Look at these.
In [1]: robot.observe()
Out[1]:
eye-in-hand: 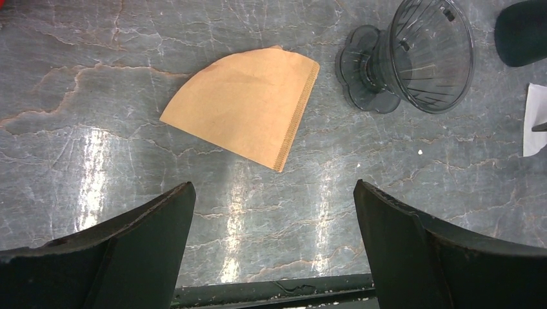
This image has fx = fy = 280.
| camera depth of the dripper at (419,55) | 11.1 inches |
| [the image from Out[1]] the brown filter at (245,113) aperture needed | 4.1 inches |
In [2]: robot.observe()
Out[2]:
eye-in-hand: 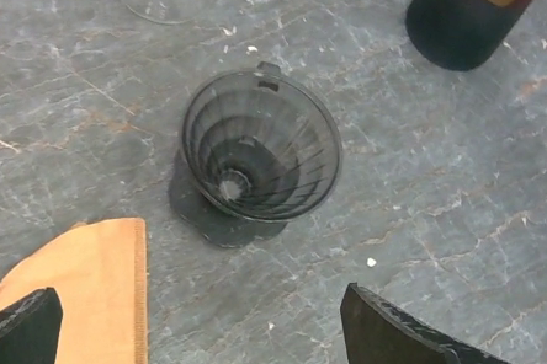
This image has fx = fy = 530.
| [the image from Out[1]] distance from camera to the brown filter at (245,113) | 9.9 inches |
